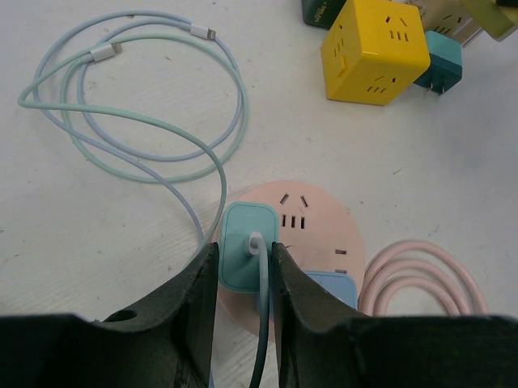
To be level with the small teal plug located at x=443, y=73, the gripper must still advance 194 millimetres.
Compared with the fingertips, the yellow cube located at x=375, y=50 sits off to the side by 88 millimetres to the right.
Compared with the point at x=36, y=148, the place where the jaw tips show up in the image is lower.
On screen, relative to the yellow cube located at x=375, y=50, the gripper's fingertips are lower.
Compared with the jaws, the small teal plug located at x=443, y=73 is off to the right.
